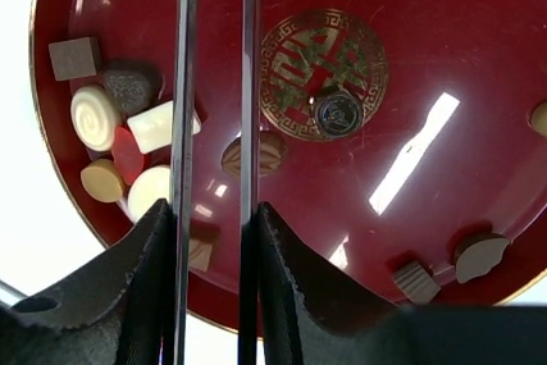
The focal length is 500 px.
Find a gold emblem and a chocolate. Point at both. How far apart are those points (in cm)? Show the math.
Gold emblem: pixel (320, 49), depth ≈ 26.0 cm
Chocolate: pixel (76, 56), depth ≈ 26.3 cm
Offset in the image plane ≈ 12.8 cm
Depth offset = 26.3 - 26.0 = 0.3 cm
Total distance = √(offset in the image plane² + depth offset²) = √(12.8² + 0.3²) = 12.8 cm
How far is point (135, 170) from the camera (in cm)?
28.0
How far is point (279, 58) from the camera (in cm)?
26.4
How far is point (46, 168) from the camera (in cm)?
30.8
